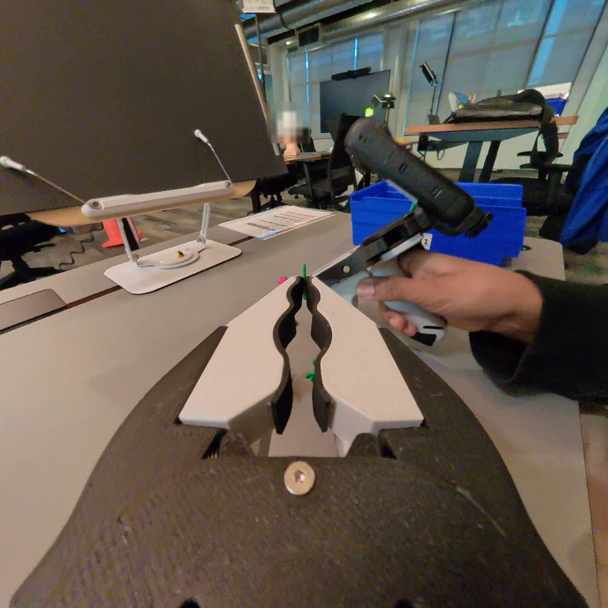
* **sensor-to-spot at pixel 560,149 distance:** 4381 mm
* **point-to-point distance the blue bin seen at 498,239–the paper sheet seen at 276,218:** 556 mm
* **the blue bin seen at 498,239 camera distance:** 406 mm
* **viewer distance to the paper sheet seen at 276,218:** 769 mm
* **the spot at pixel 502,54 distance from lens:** 4769 mm
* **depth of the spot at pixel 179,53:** 393 mm
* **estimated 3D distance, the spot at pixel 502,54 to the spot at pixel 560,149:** 2157 mm
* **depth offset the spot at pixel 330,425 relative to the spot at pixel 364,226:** -444 mm
